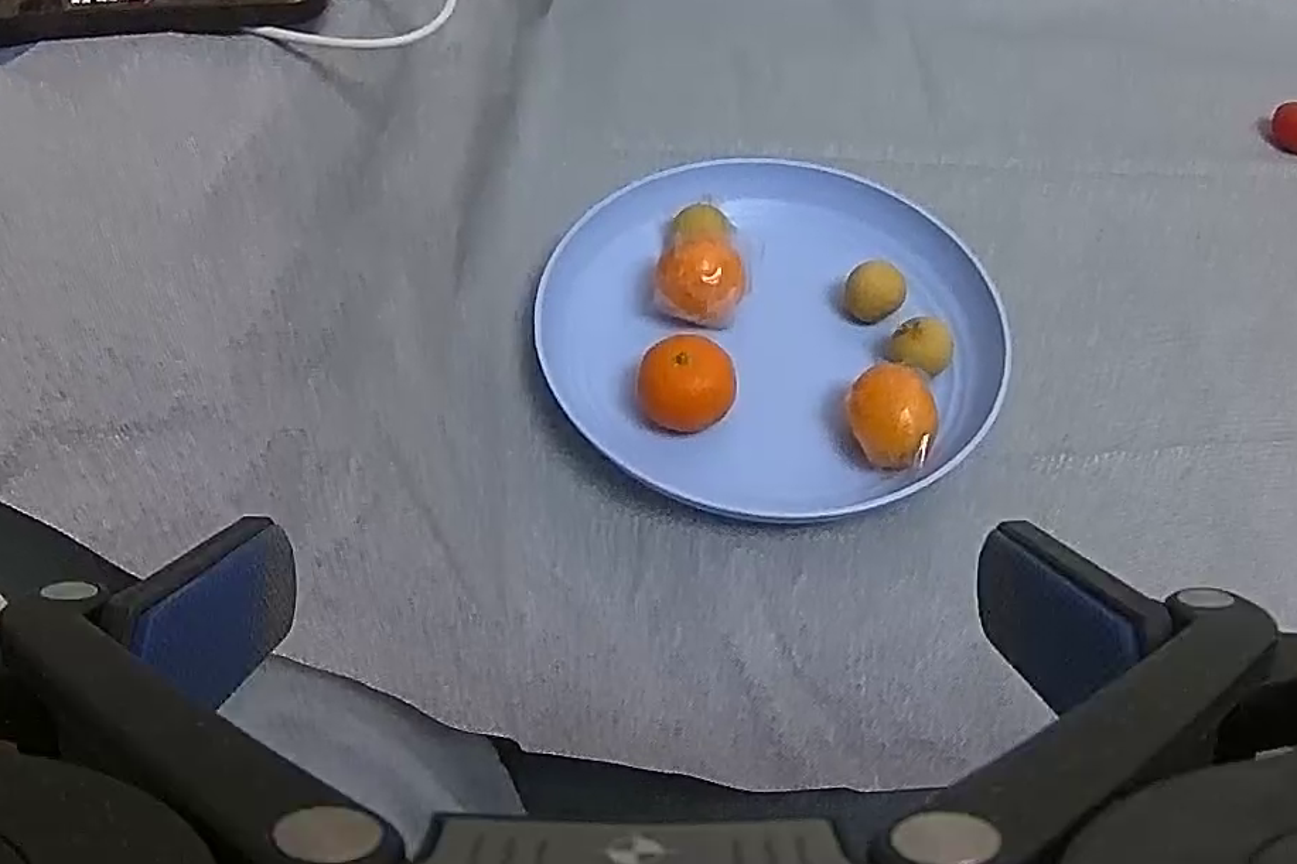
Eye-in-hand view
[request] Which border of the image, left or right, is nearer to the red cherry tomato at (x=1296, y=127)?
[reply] right
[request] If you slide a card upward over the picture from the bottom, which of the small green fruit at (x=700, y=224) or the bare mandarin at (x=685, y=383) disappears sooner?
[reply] the bare mandarin
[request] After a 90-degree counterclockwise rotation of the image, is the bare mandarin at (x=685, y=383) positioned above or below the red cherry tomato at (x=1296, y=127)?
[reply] below
